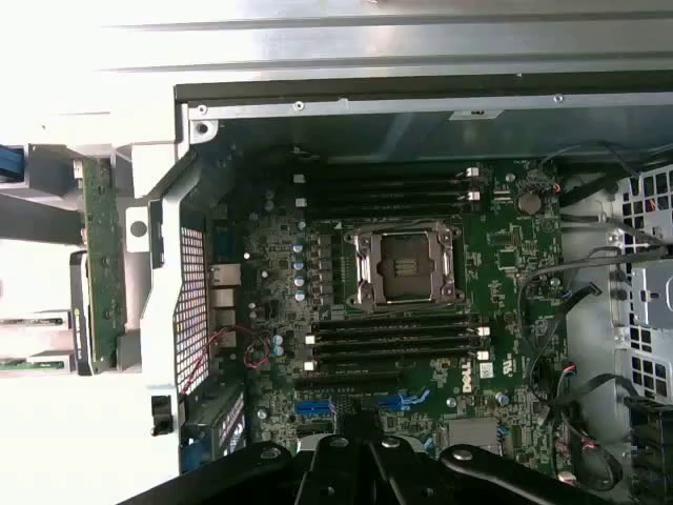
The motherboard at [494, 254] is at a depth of 14.4in.
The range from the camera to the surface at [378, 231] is 14.2in.
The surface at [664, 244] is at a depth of 13.1in.
